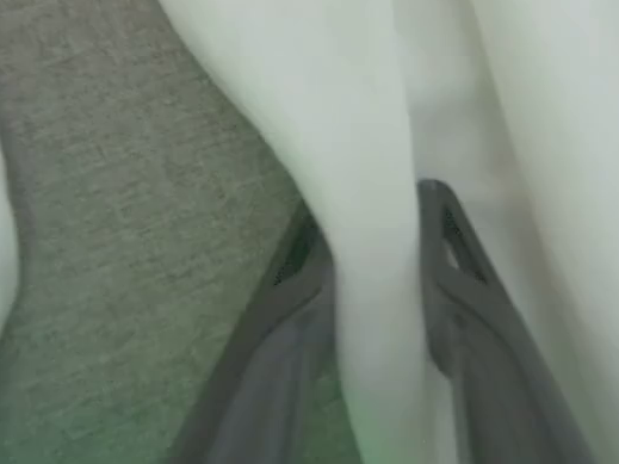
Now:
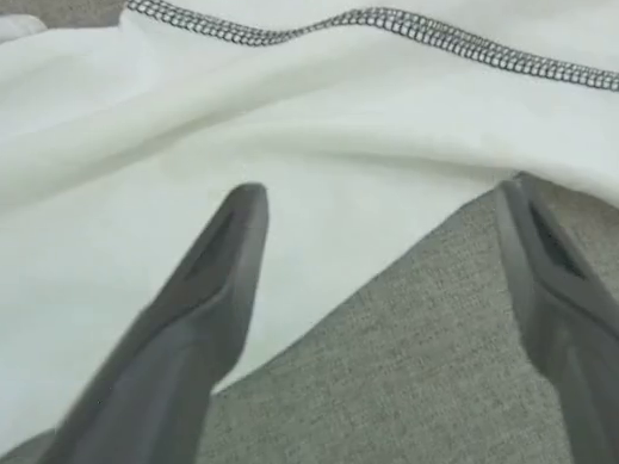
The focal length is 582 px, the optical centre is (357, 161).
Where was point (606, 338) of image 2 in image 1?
on the gripper
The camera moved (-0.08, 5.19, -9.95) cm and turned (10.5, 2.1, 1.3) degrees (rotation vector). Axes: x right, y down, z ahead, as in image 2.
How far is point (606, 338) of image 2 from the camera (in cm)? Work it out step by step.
Same point in image 1: it moves with the camera, so can't triangulate
Depth by eye: about 7.1 cm
